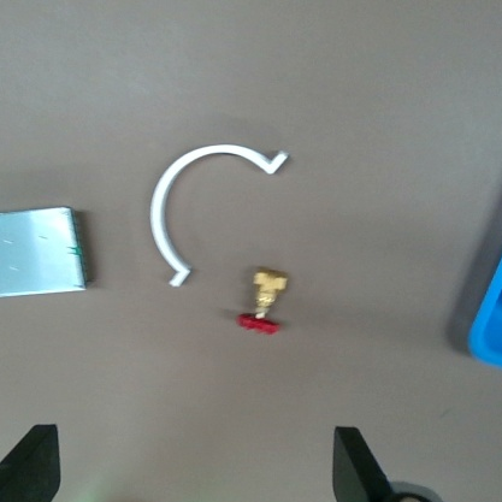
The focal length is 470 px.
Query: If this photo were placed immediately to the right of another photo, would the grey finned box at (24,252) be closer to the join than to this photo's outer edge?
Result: Yes.
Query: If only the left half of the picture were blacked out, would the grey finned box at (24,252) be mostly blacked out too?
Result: Yes.
